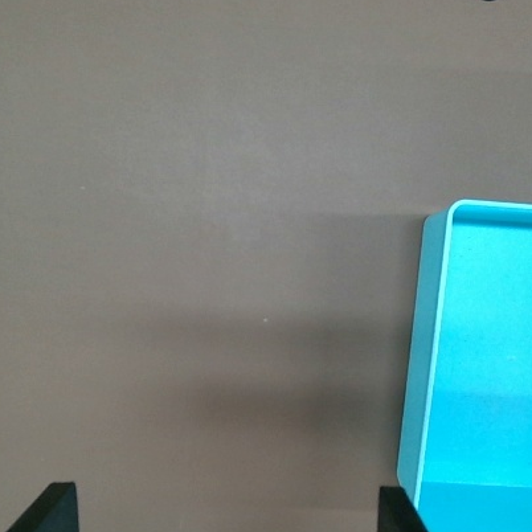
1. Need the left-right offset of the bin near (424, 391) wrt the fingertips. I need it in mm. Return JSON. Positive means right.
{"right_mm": 164}
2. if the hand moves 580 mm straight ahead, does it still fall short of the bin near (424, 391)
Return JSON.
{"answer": false}
